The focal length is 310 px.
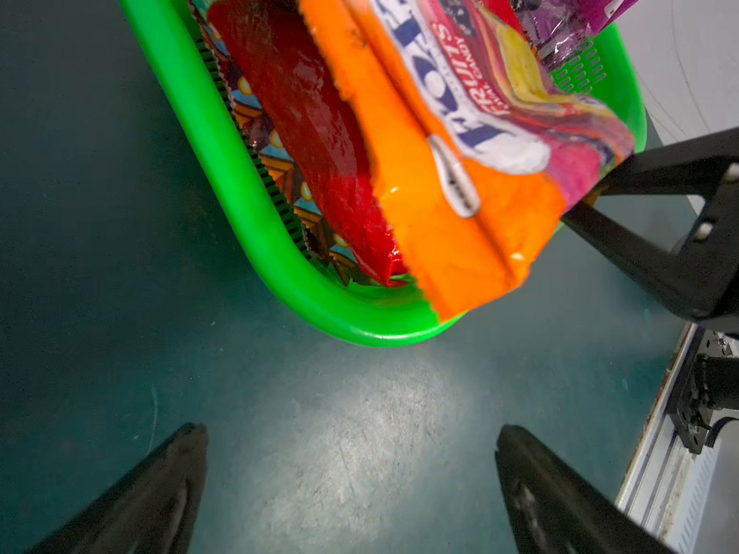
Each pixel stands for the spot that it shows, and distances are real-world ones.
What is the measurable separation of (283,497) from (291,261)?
148 millimetres

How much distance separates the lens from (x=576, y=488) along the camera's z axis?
7.0cm

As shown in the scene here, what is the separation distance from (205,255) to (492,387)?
24.7 cm

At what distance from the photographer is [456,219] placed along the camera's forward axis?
9.3 cm

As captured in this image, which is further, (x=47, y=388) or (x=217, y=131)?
(x=47, y=388)

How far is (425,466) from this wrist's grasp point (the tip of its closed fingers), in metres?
0.165

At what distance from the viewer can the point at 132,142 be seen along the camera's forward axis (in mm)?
169

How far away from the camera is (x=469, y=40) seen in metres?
0.117

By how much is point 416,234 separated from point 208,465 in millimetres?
165

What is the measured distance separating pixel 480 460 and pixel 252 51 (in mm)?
299

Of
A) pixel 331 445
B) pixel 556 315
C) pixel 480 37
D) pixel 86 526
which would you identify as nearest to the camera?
pixel 86 526

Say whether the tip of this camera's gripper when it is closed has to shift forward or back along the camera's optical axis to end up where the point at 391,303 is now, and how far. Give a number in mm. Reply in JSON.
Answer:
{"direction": "forward", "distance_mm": 37}

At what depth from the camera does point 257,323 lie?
189mm

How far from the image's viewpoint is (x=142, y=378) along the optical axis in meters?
0.157

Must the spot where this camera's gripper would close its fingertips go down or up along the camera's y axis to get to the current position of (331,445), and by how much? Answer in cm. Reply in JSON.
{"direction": "down", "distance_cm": 5.3}

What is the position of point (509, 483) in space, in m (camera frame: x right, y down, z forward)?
(0.040, 0.056, 0.094)

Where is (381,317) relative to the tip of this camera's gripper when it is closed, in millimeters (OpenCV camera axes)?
(10, -33, 27)

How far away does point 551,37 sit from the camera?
25.8 centimetres

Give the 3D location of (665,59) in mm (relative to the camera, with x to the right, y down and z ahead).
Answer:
(496, -343, 539)

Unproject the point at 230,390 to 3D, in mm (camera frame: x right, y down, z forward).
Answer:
(-81, 61, 176)

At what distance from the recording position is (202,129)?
3.91 inches

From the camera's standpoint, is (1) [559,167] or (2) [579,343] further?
(2) [579,343]

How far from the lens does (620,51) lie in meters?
0.278

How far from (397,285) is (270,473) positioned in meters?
0.130

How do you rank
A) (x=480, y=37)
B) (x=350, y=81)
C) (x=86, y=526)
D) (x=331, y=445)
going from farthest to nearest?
(x=331, y=445) → (x=480, y=37) → (x=350, y=81) → (x=86, y=526)

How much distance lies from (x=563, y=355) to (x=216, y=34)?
0.377 metres

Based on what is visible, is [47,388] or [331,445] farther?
[331,445]
